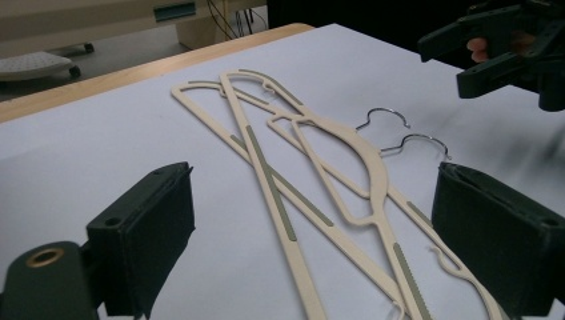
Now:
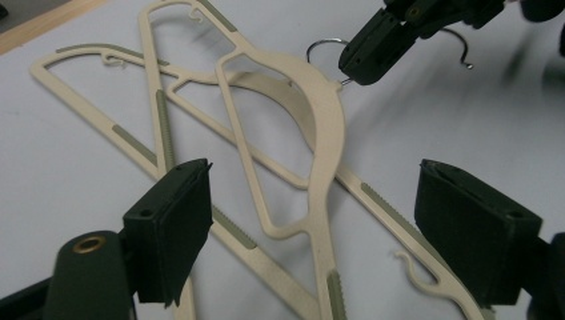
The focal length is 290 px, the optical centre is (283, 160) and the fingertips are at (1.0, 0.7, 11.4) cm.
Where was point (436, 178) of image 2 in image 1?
[457, 181]
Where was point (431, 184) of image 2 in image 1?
[451, 187]
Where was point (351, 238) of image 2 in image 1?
[399, 233]
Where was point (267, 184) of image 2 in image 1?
[341, 190]
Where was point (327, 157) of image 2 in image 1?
[379, 181]
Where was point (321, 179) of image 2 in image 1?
[378, 194]
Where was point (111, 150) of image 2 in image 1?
[229, 150]
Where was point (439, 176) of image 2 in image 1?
[460, 180]
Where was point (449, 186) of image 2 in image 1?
[473, 190]
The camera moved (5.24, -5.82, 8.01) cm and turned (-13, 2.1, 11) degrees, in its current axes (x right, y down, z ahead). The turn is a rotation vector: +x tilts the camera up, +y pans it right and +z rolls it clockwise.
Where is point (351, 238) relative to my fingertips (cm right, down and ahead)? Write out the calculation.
In image 1: (399, 233)
Lens distortion: small
Corrected for the turn = (399, 233) rotated by (13, -2.1, -11) degrees = (390, 144)
Parallax in y = 144 - 238 = -94 px
Pixels from centre = 144 - 160 = -16 px
Depth = (focal length * move down - pixels from centre * move ahead) / parallax = (290 * (-5.82) - (-16) * 8.01) / (-94) = (-1687.8 - (-128.16)) / (-94) = -1559.64 / (-94) = 16.6 cm
Right of the camera = (x - centre x) * depth / focal length = (351 - 283) * 16.6 / 290 = 3.9 cm
Down from the camera = (y - centre y) * depth / focal length = (238 - 160) * 16.6 / 290 = 4.5 cm
From the fingertips = (right, down, depth) - fingertips = (3.9, 4.5, 16.6) - (1.0, 0.7, 11.4) = (2.9, 3.8, 5.2) cm
Would the fingertips close on that exact spot? no
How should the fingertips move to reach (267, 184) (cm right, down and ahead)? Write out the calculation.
In image 1: (341, 190)
Lens distortion: small
Corrected for the turn = (341, 190) rotated by (13, -2.1, -11) degrees = (329, 114)
Parallax in y = 114 - 184 = -70 px
Pixels from centre = 114 - 160 = -46 px
Depth = (focal length * move down - pixels from centre * move ahead) / parallax = (290 * (-5.82) - (-46) * 8.01) / (-70) = (-1687.8 - (-368.46)) / (-70) = -1319.34 / (-70) = 18.8 cm
Right of the camera = (x - centre x) * depth / focal length = (267 - 283) * 18.8 / 290 = -1.0 cm
Down from the camera = (y - centre y) * depth / focal length = (184 - 160) * 18.8 / 290 = 1.6 cm
From the fingertips = (right, down, depth) - fingertips = (-1.0, 1.6, 18.8) - (1.0, 0.7, 11.4) = (-2.0, 0.9, 7.4) cm
Would the fingertips close on that exact spot? no
